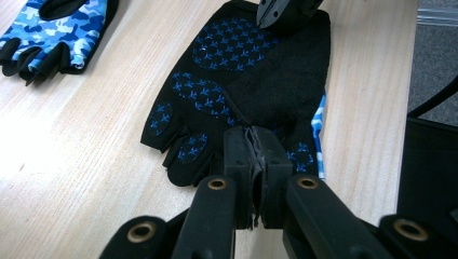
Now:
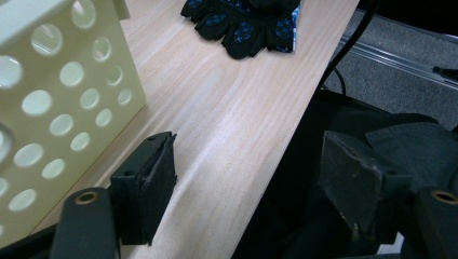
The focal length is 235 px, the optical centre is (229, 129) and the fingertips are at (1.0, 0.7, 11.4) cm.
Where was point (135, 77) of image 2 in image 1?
out of view
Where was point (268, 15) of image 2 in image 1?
[274, 129]
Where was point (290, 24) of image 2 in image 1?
[308, 150]
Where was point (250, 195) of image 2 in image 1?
out of view
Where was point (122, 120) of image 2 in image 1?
out of view
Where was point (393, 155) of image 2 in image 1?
out of view
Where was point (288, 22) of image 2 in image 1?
[305, 147]
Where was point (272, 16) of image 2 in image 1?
[281, 131]
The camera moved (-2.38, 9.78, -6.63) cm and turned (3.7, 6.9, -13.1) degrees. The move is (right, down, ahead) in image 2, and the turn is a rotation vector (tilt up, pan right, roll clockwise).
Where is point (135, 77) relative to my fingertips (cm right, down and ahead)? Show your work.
In image 1: out of view, so can't triangulate
Estimated depth: about 12.0 cm
Right of the camera = (x - centre x) * depth / focal length = (135 - 229) * 12.0 / 235 = -4.8 cm
Down from the camera = (y - centre y) * depth / focal length = (77 - 129) * 12.0 / 235 = -2.7 cm
Offset = (right, down, depth) - fingertips = (-4.8, -2.7, 12.0) - (1.0, 0.7, 11.4) = (-5.8, -3.4, 0.6) cm
Would the fingertips close on that exact spot? no
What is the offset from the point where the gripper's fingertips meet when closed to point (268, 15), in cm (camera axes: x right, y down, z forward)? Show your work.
In image 1: (274, 129)
Lens distortion: small
Corrected for the turn = (274, 129) rotated by (-3.7, -6.9, 13.1) degrees = (243, 151)
Parallax in y = 151 - 15 = 136 px
Pixels from centre = 151 - 129 = 22 px
Depth = (focal length * move down - pixels from centre * move ahead) / parallax = (235 * 9.78 - 22 * (-6.63)) / 136 = (2298.3 - (-145.86)) / 136 = 2444.16 / 136 = 18.0 cm
Right of the camera = (x - centre x) * depth / focal length = (268 - 229) * 18.0 / 235 = 3.0 cm
Down from the camera = (y - centre y) * depth / focal length = (15 - 129) * 18.0 / 235 = -8.7 cm
Offset = (right, down, depth) - fingertips = (3.0, -8.7, 18.0) - (1.0, 0.7, 11.4) = (2.0, -9.4, 6.6) cm
Would the fingertips close on that exact spot? no
